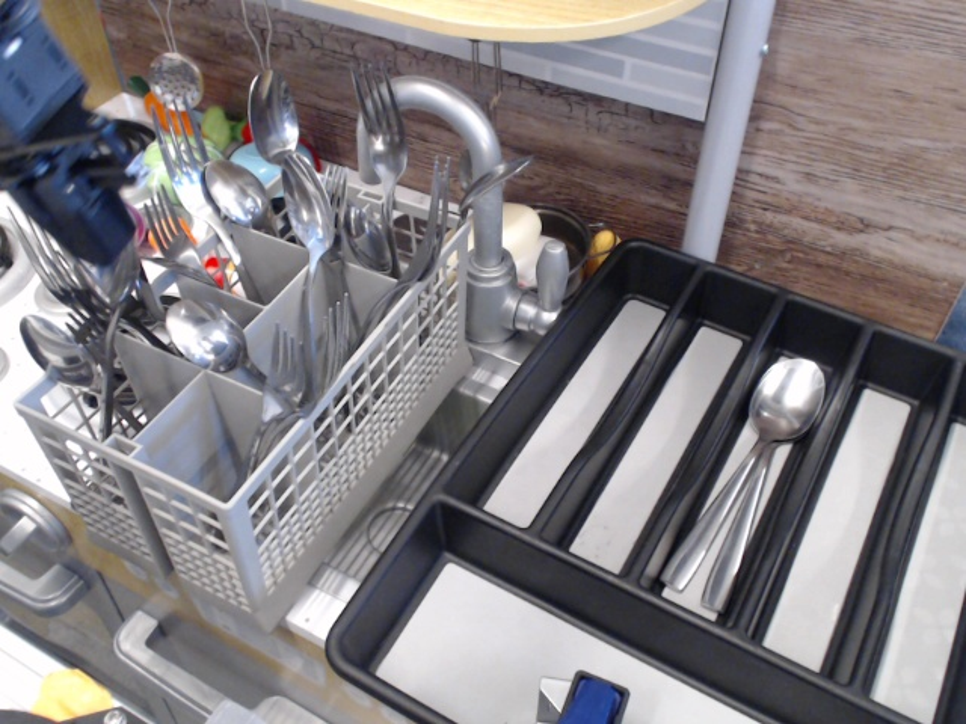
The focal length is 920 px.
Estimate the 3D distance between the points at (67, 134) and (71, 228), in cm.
6.1
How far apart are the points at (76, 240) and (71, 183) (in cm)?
4.4
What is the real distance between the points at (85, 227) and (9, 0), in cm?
9.3
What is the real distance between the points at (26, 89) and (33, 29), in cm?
2.5
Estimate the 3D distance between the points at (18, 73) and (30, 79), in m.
0.006
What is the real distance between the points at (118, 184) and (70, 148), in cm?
2.5
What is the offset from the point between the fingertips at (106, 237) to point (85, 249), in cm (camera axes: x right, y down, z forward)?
-0.8, 0.6, -0.4
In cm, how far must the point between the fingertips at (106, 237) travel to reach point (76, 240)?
1.4
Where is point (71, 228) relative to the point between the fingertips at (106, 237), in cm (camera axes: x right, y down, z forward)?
-1.1, -0.3, -1.2
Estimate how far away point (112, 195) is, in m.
0.417
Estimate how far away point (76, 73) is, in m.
0.389
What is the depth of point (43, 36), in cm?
37.3
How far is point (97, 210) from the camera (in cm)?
40.9
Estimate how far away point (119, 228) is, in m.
0.423
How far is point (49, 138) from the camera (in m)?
0.372
